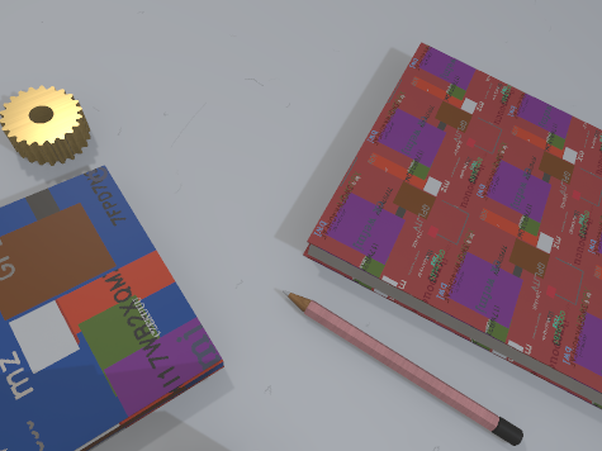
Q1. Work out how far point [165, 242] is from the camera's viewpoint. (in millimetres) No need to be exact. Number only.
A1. 258

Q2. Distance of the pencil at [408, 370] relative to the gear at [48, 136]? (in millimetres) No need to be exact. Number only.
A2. 213

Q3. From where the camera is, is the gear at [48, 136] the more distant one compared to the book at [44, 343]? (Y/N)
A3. Y

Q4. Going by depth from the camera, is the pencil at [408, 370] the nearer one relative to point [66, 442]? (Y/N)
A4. N

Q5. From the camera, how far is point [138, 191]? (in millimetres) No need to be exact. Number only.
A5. 269

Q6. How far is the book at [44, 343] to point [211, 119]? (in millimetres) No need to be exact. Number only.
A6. 150

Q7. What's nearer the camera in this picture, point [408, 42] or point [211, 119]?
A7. point [211, 119]

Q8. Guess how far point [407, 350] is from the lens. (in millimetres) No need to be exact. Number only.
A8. 246

